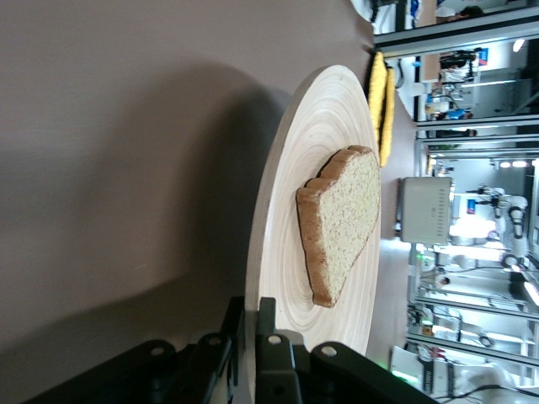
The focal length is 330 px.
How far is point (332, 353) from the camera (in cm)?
10.8
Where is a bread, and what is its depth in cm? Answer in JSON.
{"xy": [339, 201], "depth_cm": 27.3}
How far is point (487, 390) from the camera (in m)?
1.047
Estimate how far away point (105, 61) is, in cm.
15.1
